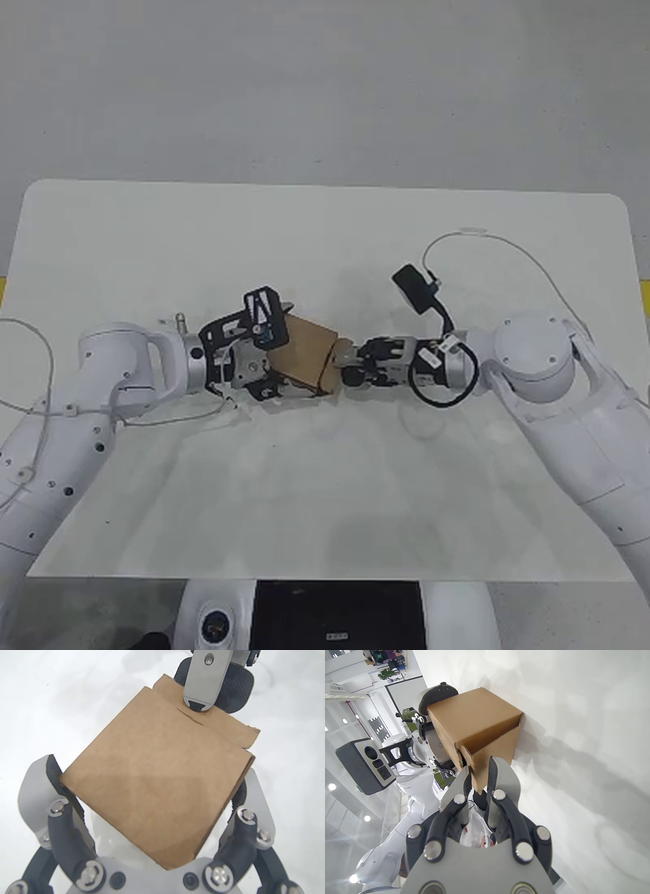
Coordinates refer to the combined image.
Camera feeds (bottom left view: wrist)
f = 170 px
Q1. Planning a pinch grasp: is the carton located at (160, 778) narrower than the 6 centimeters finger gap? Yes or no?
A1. no

